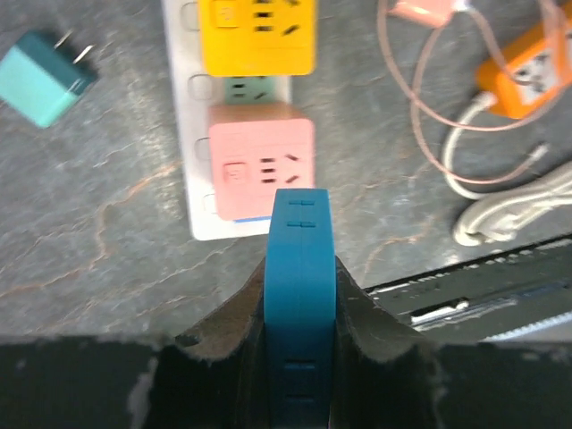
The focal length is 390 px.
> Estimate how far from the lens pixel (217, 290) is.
About 359 millimetres
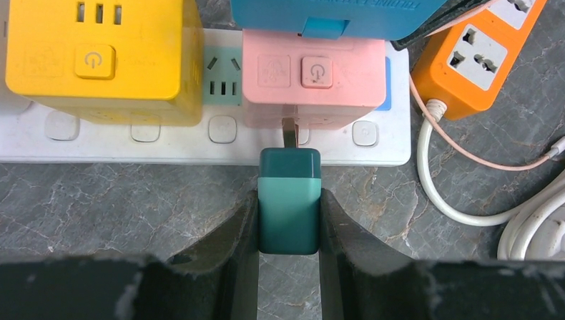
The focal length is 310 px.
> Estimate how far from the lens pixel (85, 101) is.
About 121 millimetres
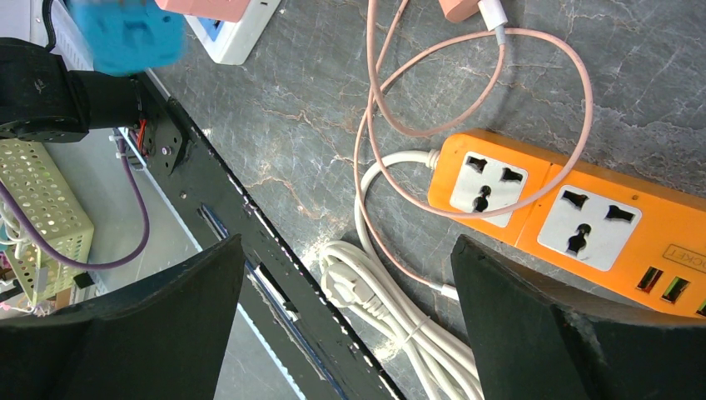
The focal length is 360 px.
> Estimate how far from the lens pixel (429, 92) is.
About 231 millimetres
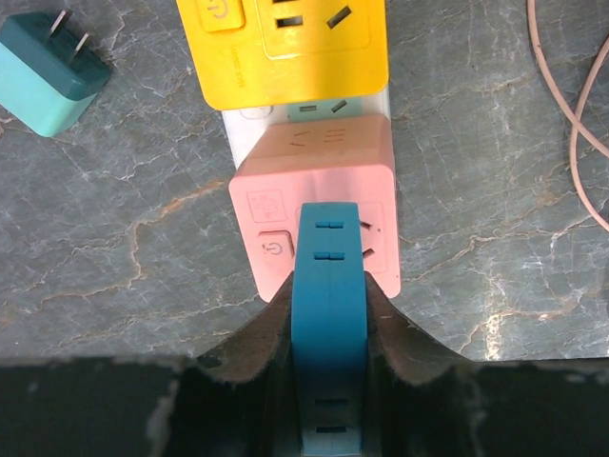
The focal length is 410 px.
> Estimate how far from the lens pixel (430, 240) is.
About 249 millimetres
